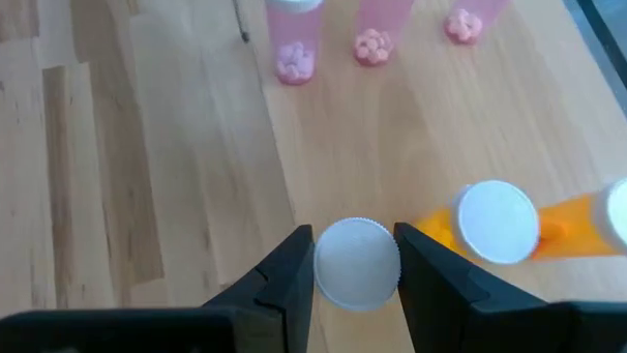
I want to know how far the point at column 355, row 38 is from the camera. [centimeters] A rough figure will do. about 19cm
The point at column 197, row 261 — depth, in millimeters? about 296mm
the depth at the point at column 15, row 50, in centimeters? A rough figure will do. about 34cm
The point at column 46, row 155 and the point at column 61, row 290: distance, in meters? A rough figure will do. about 0.12m
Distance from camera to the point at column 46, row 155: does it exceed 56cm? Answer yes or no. no
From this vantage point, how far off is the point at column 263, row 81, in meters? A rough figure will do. about 0.18m
